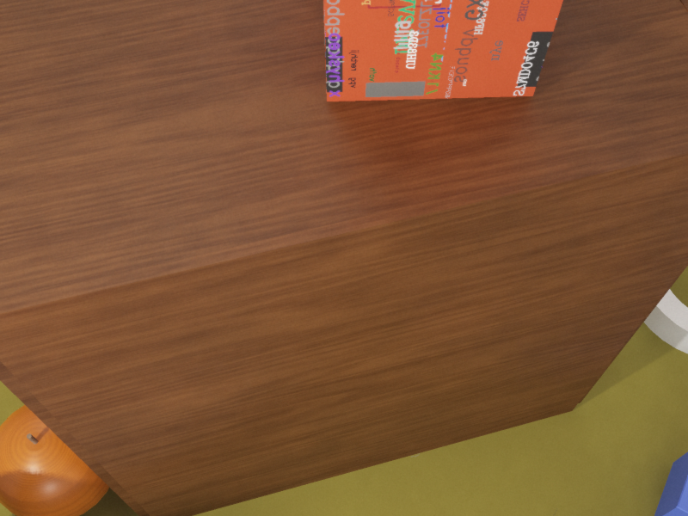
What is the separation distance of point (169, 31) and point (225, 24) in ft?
0.062

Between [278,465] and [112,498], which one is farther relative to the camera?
[112,498]

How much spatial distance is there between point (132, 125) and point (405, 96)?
0.284ft

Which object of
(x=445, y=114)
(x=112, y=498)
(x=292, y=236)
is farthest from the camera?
(x=112, y=498)

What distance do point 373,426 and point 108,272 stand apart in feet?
0.697

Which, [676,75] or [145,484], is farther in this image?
[145,484]

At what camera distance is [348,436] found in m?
0.406

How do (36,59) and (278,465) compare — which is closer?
(36,59)

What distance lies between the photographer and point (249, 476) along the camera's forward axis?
1.373ft

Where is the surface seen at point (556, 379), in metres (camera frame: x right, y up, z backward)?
(0.112, -0.064, -0.420)

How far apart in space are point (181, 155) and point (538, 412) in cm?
30.3

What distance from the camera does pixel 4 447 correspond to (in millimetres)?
415

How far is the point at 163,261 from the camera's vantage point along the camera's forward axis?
0.227 m

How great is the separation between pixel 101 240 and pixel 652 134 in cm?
17.1

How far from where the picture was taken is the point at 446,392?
388 mm

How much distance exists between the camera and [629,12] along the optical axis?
276 millimetres

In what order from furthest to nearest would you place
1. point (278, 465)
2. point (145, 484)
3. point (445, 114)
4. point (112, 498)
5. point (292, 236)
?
point (112, 498) > point (278, 465) > point (145, 484) > point (445, 114) > point (292, 236)

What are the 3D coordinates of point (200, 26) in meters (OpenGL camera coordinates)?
(-0.049, 0.079, -0.272)

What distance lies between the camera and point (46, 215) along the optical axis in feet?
0.768

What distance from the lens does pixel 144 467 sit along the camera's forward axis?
1.183 ft

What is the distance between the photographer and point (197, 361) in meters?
0.279

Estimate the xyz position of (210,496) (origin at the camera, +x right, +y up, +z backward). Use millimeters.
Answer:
(-72, -129, -432)

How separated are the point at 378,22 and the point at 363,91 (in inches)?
1.14
